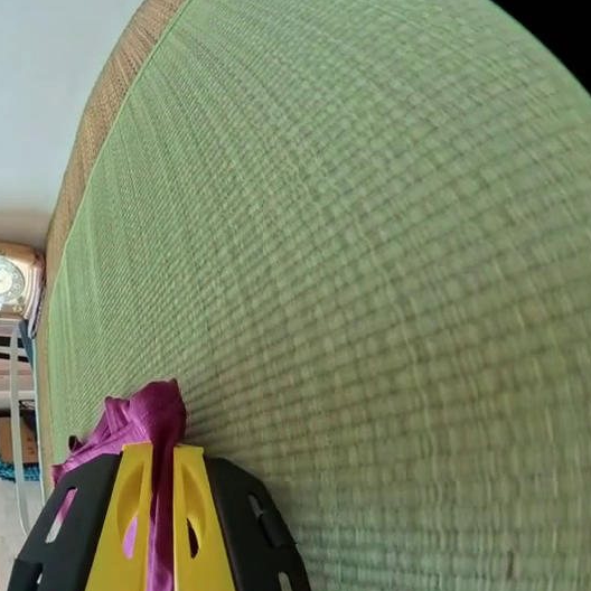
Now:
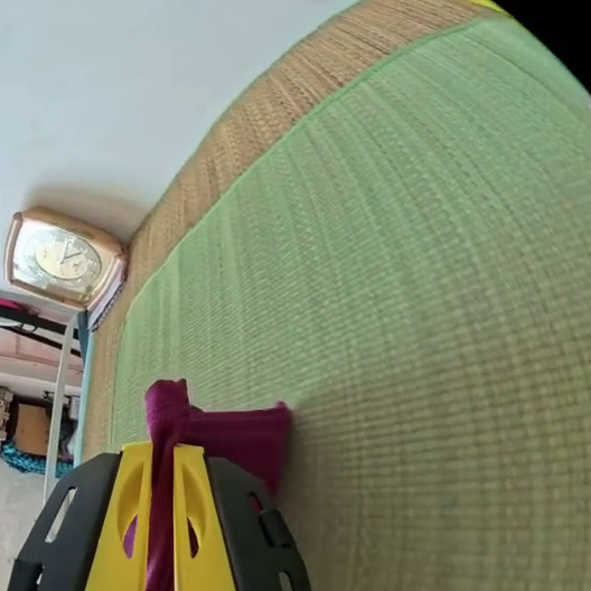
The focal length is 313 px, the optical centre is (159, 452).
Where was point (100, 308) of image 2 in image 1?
[33, 315]
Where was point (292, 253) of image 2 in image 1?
[121, 236]
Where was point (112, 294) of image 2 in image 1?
[37, 301]
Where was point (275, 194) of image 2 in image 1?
[111, 178]
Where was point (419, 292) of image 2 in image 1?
[195, 241]
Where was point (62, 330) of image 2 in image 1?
[8, 343]
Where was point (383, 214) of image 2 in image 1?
[173, 168]
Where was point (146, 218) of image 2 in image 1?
[50, 222]
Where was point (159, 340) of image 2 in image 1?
[65, 342]
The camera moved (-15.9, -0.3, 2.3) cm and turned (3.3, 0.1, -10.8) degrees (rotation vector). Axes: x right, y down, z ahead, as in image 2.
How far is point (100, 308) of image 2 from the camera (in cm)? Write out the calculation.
In image 1: (33, 315)
Lens distortion: too large to triangulate
Depth ≈ 104.9 cm
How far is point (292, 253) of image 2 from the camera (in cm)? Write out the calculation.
In image 1: (121, 236)
Lens distortion: too large to triangulate
Depth ≈ 31.4 cm
